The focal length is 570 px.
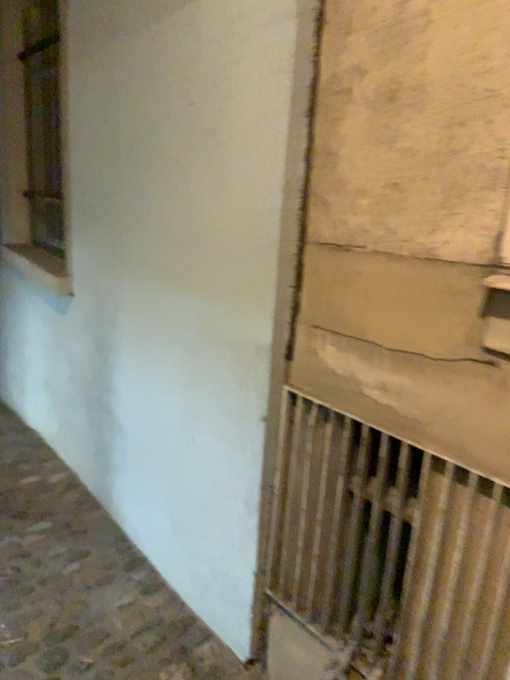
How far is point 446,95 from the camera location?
1044mm

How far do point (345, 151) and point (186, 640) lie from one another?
154cm

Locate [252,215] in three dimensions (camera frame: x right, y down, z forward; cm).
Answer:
(0, -30, 146)

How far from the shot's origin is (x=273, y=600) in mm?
1612

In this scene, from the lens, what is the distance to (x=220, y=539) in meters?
1.76

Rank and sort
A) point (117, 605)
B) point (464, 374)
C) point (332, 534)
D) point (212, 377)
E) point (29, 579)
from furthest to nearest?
point (29, 579)
point (117, 605)
point (212, 377)
point (332, 534)
point (464, 374)

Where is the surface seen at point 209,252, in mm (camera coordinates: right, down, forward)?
(-128, -233, 1658)

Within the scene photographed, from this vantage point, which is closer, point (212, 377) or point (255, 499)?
point (255, 499)

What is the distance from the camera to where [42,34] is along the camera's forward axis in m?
3.31

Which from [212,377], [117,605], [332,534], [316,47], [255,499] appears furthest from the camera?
[117,605]

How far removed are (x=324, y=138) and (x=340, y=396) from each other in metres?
0.59

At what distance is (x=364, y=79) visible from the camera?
119cm

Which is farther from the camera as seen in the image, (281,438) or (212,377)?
(212,377)

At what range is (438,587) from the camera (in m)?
1.19

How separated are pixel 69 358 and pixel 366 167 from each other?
2.25m

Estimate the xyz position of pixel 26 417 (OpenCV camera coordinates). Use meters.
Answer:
(-1.50, 0.56, 3.77)

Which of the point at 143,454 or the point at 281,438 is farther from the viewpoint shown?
the point at 143,454

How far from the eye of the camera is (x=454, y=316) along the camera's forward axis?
1.09 m

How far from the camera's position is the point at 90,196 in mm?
2574

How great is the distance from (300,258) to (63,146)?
2132 mm

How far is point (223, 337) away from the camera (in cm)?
163

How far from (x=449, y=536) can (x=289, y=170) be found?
87 centimetres

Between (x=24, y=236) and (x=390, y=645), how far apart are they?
3.25 meters
